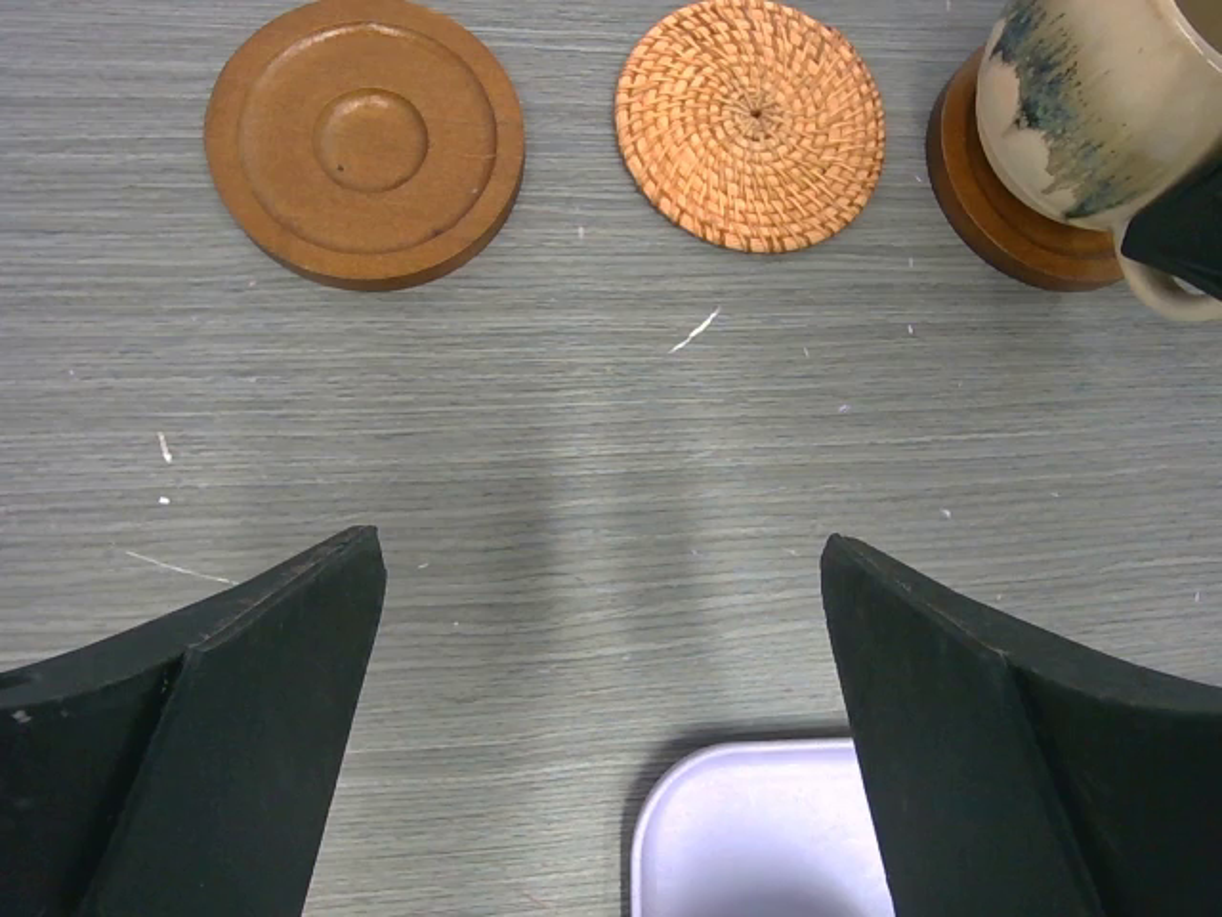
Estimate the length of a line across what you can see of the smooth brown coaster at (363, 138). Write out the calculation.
Real size ≈ 10.9 cm
Edge pixels: (207, 145), (524, 145)
Size in pixels = 524 − 207 = 317 px
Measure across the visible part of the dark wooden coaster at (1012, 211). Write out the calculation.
Real size ≈ 9.3 cm
Edge pixels: (938, 96), (1072, 292)
Size in pixels = √((1072 − 938)² + (292 − 96)²) = 237 px
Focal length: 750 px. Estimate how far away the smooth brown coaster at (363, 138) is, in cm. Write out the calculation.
Distance from the camera = focal length × real size / size in pixels = 750 × 10.9 / 317 = 25.8 cm
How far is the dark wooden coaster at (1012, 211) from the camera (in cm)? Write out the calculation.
Distance from the camera = focal length × real size / size in pixels = 750 × 9.3 / 237 = 29.4 cm
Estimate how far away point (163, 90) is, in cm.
26.6
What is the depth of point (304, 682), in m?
0.111
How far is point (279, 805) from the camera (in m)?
0.103
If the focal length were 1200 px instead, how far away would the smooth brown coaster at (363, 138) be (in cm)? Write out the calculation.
Distance from the camera = focal length × real size / size in pixels = 1200 × 10.9 / 317 = 41.3 cm
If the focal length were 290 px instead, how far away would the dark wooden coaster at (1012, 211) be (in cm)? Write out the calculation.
Distance from the camera = focal length × real size / size in pixels = 290 × 9.3 / 237 = 11.4 cm
